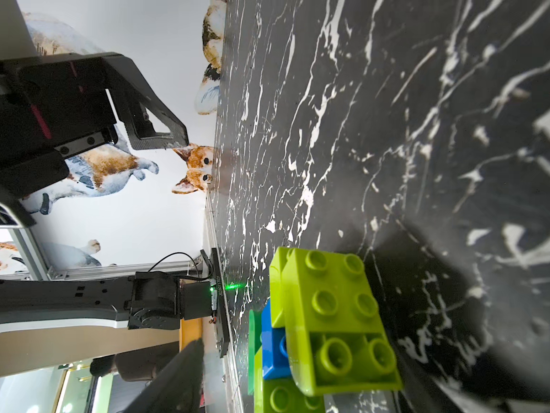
What's the vertical direction in the image for the gripper to retreat from the lime green brick at pixel x=281, y=404?
=> Up
How do I get the blue block at pixel x=274, y=353 to the location of the lime green brick at pixel x=281, y=404? Answer in camera directions: left/right, up/down, forward/back. Measure in inches.
=> Right 0.1 in, down 0.8 in, back 0.0 in
